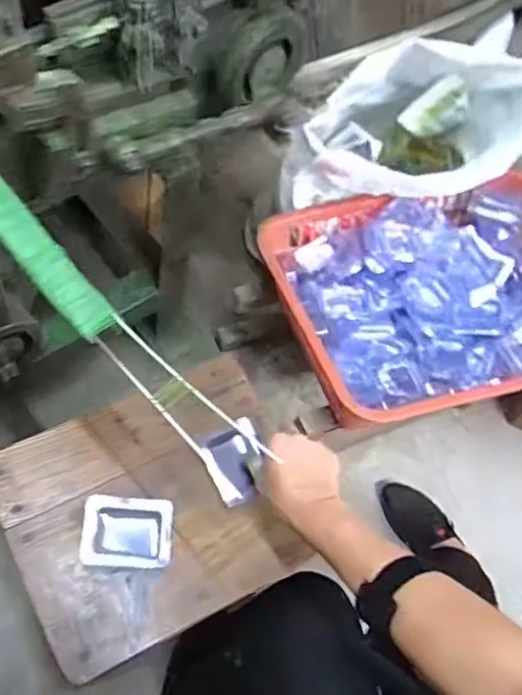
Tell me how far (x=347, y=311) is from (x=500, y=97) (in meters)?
0.449

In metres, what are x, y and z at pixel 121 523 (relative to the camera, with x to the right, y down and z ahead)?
(-0.145, 0.179, 0.580)

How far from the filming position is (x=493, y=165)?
1.212m

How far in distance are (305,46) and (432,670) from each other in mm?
1547

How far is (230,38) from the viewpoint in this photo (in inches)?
31.16

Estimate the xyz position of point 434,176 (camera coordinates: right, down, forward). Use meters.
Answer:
(0.317, -0.325, 1.262)

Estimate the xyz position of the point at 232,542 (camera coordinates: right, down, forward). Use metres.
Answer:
(-0.036, 0.208, 0.624)

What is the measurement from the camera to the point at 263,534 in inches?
24.67

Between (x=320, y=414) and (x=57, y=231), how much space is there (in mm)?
678

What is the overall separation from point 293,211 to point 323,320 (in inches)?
7.15

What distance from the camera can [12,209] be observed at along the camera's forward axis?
508mm

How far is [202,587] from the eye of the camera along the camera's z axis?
59.1 centimetres

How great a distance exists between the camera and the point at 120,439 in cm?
63.7

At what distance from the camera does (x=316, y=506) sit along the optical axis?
0.553 m

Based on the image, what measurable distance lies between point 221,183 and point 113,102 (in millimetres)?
891

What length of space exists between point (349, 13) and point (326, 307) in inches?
40.36

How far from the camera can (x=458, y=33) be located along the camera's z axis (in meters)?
1.435

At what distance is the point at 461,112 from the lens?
1177mm
